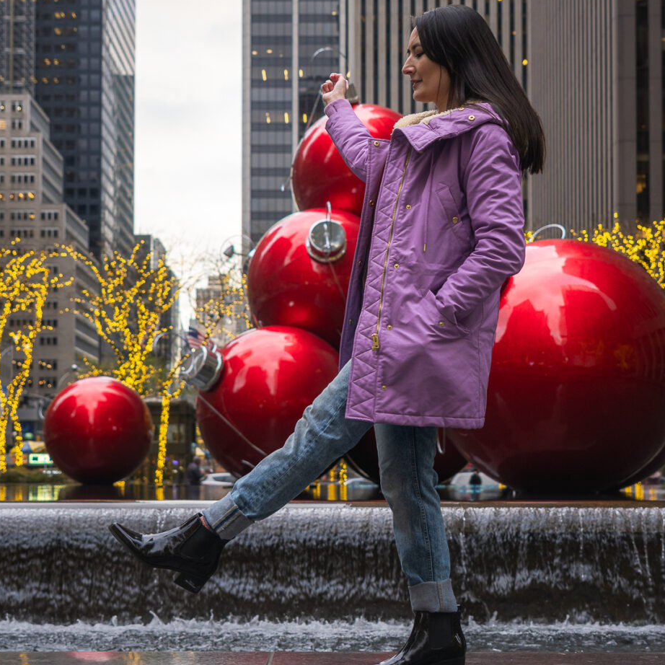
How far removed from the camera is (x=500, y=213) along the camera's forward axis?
289cm

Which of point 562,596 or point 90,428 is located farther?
point 90,428

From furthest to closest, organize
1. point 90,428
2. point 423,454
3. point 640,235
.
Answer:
point 640,235 > point 90,428 > point 423,454

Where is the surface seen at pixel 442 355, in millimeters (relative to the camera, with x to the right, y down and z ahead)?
(327, 67, 2860)

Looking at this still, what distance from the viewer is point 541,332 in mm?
6061

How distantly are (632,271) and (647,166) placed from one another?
48616mm

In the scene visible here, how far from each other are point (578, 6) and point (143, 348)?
4737 centimetres

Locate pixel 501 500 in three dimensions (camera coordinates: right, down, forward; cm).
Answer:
(108, 107, 614)

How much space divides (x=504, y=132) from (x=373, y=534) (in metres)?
3.11

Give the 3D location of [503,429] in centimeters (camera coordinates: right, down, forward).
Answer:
(109, 62, 616)

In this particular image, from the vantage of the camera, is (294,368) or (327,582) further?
(294,368)

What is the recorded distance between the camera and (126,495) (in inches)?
298

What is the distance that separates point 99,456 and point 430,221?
7278 mm

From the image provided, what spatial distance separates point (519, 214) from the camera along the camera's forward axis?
2930mm

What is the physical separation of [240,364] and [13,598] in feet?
8.45

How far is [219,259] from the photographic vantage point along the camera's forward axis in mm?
31099

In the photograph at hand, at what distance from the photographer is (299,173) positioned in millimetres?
8348

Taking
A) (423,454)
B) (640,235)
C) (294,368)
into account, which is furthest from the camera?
(640,235)

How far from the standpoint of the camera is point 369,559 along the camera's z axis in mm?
5550

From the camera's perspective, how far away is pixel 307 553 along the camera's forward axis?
219 inches

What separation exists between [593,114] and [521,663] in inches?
2342

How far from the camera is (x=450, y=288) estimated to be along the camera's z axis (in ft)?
9.31

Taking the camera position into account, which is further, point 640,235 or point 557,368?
point 640,235
